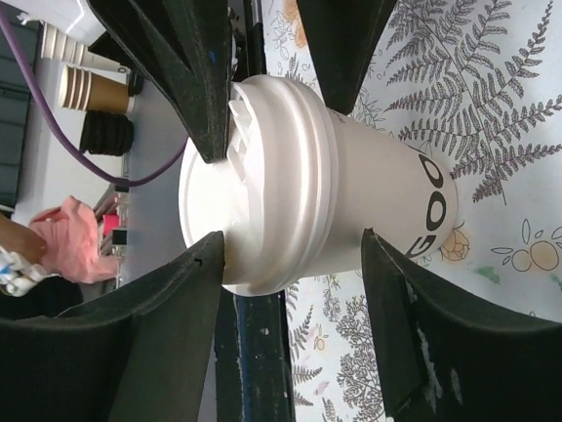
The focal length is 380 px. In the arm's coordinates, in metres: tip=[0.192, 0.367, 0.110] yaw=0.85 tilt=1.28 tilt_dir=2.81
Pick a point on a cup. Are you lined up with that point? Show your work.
Cup: pixel (307, 177)
Going straight down, the gripper lands at: (294, 241)
Offset right in the picture ≈ 0.029 m
Offset up in the picture ≈ 0.017 m
Picture right, in the arm's axes = (cos(yaw), sin(yaw)) = (cos(0.85), sin(0.85)) = (0.660, 0.751)
Picture up, in the arm's axes = (-sin(yaw), cos(yaw)) = (-0.751, 0.660)
Move = offset right × picture right + offset up × picture up = 0.029 × (0.660, 0.751) + 0.017 × (-0.751, 0.660) = (0.006, 0.033) m
Goal = tip + move = (0.192, 0.367) + (0.006, 0.033) = (0.198, 0.400) m
Length of the move = √(0.006² + 0.033²) = 0.034 m
Lined up (within 0.02 m)? 0.034 ≥ 0.02, so no
